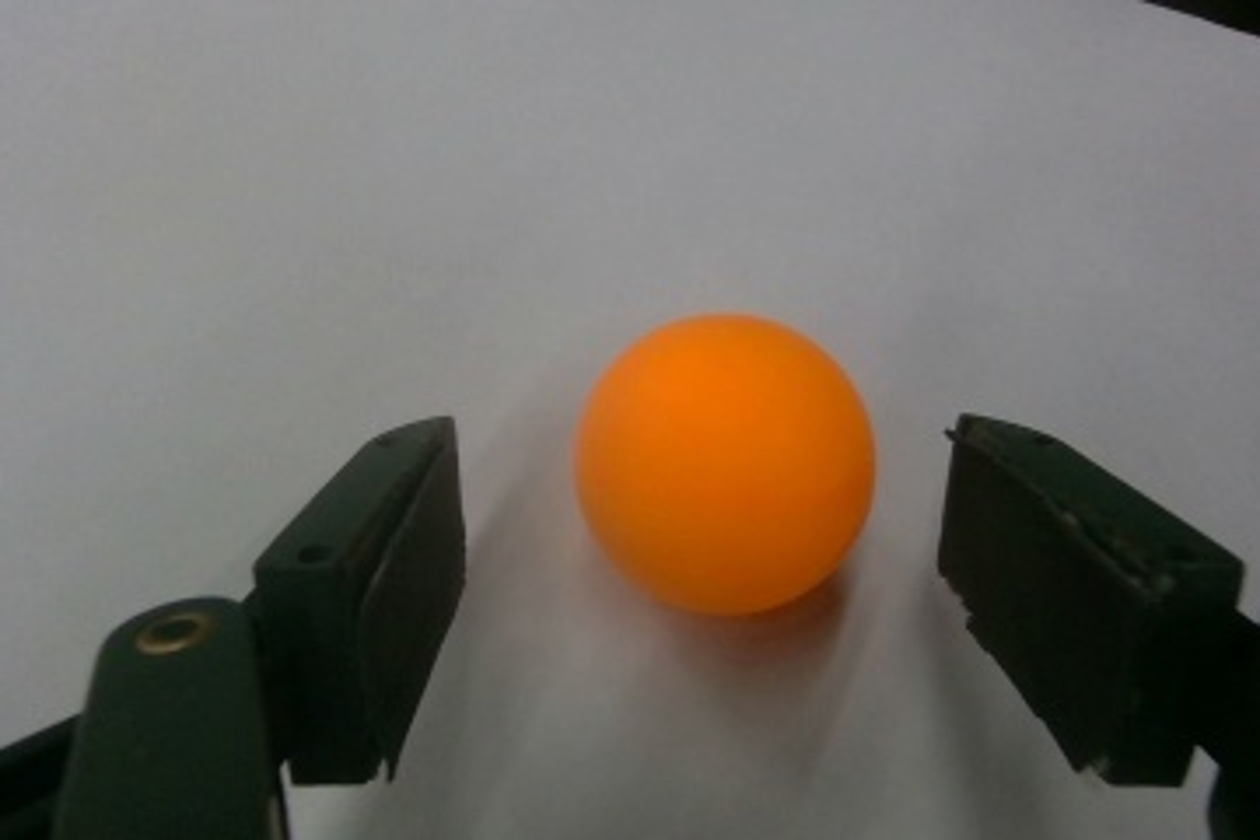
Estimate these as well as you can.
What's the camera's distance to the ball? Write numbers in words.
three inches
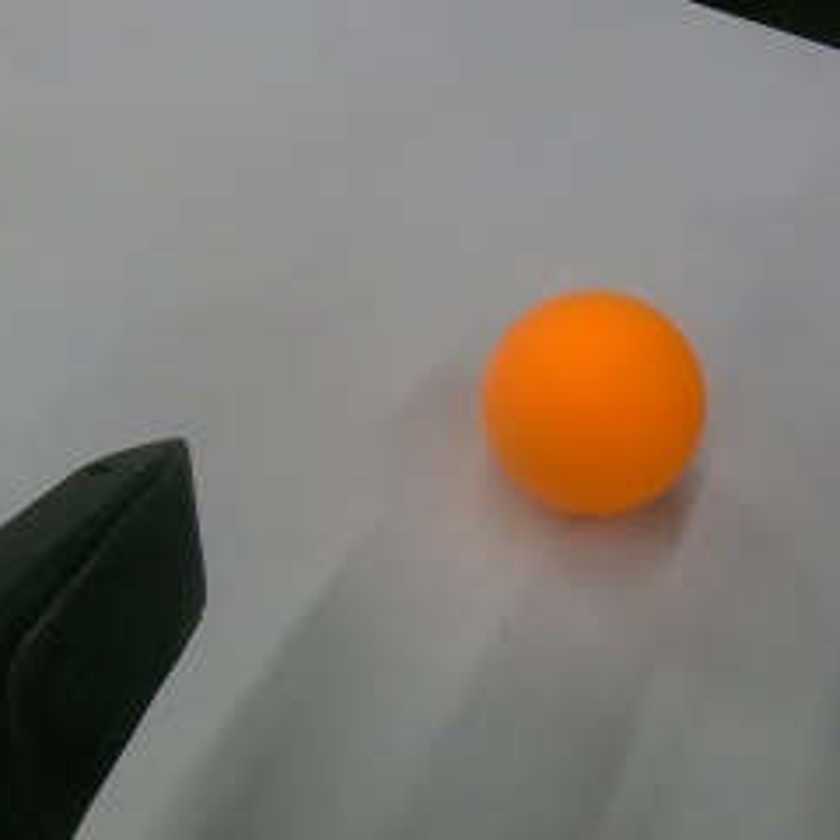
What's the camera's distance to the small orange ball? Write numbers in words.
five inches
